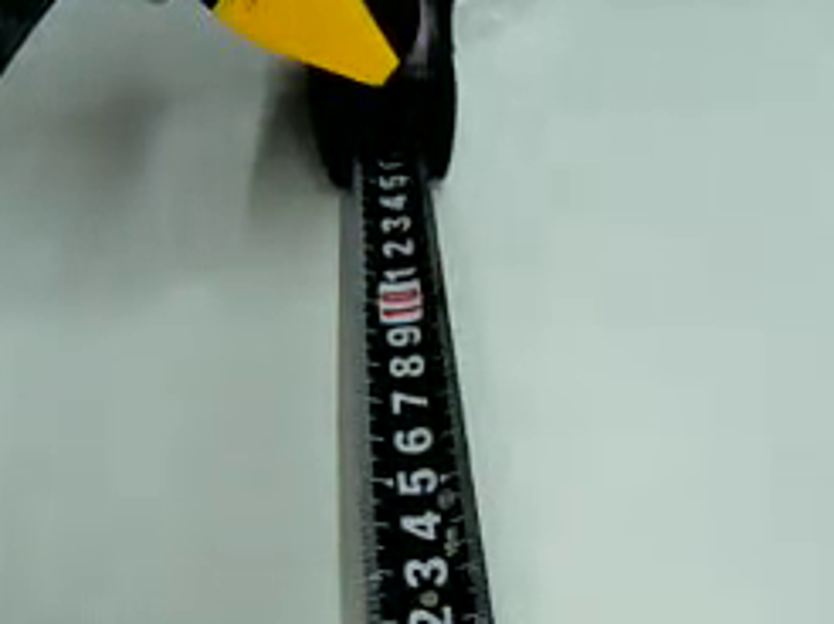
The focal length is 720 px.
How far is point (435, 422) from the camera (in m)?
0.154
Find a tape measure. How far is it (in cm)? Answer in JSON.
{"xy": [425, 585], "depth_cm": 11.9}
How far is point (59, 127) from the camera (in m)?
0.276
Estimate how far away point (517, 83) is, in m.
0.276
